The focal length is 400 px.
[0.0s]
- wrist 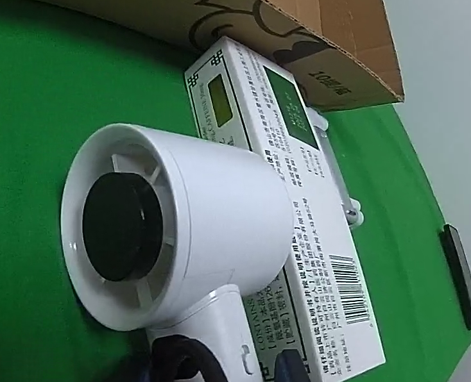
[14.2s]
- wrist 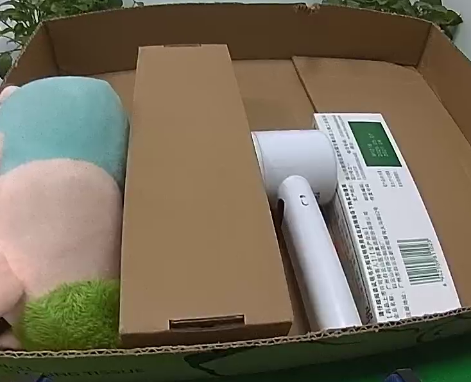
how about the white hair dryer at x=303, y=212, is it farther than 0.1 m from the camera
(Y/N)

Y

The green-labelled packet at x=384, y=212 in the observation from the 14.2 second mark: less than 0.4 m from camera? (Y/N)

Y

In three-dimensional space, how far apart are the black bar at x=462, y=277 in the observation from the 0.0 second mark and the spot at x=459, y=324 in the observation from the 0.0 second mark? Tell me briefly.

0.076 m or so.

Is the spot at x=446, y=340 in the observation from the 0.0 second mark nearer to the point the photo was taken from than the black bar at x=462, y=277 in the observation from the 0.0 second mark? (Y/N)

Y

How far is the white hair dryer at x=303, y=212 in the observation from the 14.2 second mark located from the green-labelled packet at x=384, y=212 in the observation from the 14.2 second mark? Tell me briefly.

roughly 0.059 m

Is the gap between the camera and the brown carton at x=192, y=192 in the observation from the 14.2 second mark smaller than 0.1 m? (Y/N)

N

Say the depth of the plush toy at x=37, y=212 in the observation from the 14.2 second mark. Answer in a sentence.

That's 0.179 m.

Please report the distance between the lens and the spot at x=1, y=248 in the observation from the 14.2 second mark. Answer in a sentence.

The spot at x=1, y=248 in the observation from the 14.2 second mark sits about 0.170 m away.

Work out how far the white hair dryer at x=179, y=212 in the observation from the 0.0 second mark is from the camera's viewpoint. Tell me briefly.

Looks like 0.102 m.

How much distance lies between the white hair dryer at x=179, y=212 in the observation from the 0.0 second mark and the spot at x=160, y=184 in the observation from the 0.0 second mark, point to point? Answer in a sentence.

It comes to 0.011 m.

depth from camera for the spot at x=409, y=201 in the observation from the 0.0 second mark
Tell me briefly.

0.458 m.

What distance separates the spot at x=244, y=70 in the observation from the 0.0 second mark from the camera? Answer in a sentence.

It's roughly 0.192 m from the lens.

